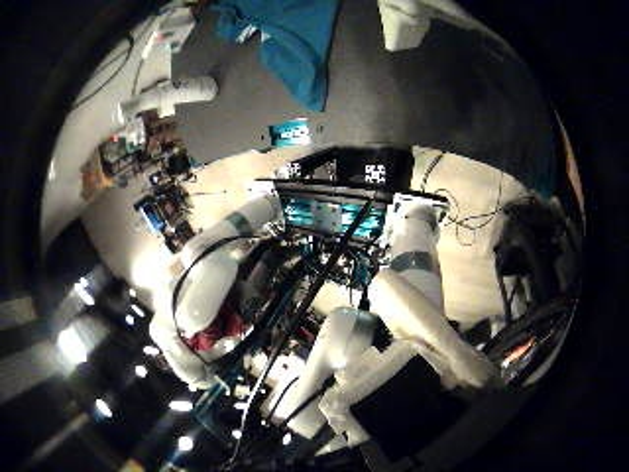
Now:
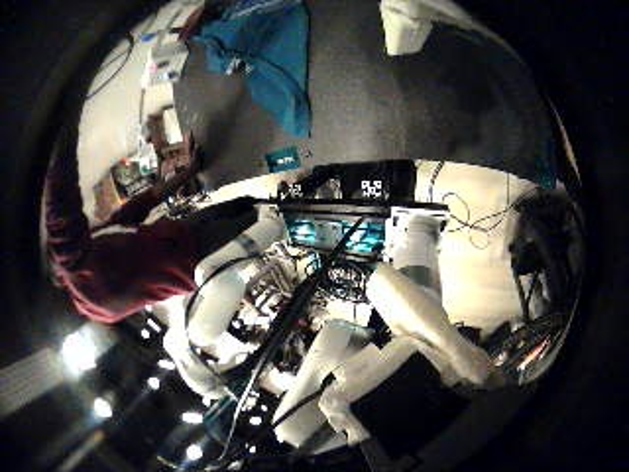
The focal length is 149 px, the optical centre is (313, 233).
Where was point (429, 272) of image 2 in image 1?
[430, 260]
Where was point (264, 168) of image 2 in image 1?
[265, 141]
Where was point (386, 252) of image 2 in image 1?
[383, 238]
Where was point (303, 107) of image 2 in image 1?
[321, 79]
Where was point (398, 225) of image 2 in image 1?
[398, 212]
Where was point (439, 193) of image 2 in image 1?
[431, 188]
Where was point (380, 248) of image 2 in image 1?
[378, 234]
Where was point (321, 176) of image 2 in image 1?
[319, 157]
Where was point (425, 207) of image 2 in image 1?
[426, 196]
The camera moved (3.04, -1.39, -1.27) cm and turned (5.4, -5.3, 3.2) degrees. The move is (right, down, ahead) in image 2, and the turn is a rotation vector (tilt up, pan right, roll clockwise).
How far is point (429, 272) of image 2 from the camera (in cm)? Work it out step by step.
In image 1: (430, 260)
Lens distortion: too large to triangulate
Depth by eye ≈ 19.0 cm
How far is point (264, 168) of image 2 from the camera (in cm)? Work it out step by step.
In image 1: (265, 141)
Lens distortion: too large to triangulate
Depth by eye ≈ 32.3 cm
